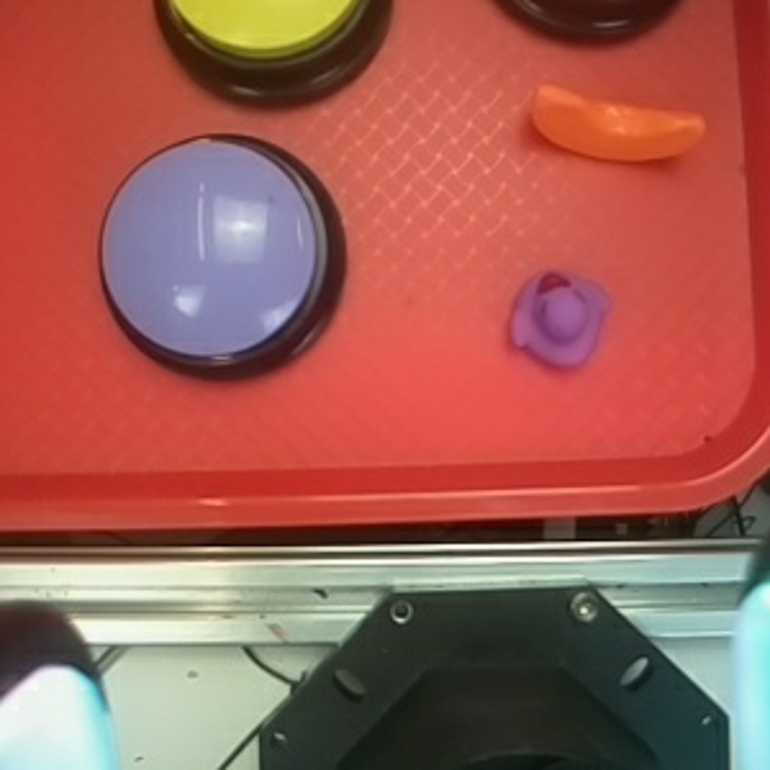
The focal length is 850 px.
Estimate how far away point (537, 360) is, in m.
0.310
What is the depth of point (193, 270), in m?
0.282
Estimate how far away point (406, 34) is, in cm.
31.6
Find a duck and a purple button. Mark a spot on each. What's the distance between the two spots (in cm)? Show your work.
Duck: pixel (560, 316), depth ≈ 28.6 cm
Purple button: pixel (219, 252), depth ≈ 28.3 cm
Gap in the image plane ≈ 11.6 cm
Depth gap = 28.6 - 28.3 = 0.3 cm
Straight-line distance = √(gap in the image plane² + depth gap²) = √(11.6² + 0.3²) = 11.6 cm
